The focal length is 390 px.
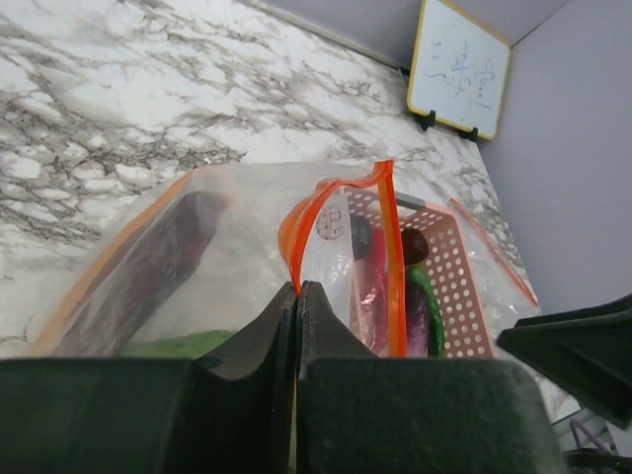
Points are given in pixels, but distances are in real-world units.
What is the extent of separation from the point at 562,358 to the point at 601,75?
2.367ft

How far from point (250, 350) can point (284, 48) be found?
2.044ft

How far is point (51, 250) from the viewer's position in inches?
12.59

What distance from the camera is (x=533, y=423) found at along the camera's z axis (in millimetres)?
30

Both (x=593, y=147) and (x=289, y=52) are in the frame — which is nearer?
(x=289, y=52)

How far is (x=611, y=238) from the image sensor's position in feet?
2.268

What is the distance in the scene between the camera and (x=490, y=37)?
0.805 m

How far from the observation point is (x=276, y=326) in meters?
0.097

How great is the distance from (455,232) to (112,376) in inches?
20.88

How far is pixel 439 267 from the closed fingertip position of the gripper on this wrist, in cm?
42.9

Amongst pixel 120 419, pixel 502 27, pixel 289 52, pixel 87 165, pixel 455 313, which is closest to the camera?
pixel 120 419

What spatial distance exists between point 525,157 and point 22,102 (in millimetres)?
860

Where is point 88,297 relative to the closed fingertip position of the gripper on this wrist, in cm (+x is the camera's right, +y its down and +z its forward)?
(-18.4, 2.7, 16.9)

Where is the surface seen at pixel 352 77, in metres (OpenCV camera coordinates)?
(0.058, -0.294, 0.689)

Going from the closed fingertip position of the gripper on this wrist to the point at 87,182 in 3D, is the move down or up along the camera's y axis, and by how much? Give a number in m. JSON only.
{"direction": "up", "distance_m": 0.074}

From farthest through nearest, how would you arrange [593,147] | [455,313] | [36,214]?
[593,147] → [455,313] → [36,214]

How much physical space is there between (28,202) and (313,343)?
13.64 inches

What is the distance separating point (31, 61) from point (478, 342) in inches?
22.70

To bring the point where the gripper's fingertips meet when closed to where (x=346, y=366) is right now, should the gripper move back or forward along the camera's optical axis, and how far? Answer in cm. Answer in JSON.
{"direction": "back", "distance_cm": 11.6}

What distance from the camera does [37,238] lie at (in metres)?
0.317

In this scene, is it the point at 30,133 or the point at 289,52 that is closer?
the point at 30,133

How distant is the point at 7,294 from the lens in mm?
292

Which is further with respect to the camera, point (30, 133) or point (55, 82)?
point (55, 82)

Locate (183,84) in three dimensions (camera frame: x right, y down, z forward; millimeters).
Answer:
(-165, -191, 466)

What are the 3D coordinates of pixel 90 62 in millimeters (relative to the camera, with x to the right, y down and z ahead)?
(-244, -191, 407)

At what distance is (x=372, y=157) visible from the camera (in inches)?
24.73

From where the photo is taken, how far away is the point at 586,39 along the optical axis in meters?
0.742
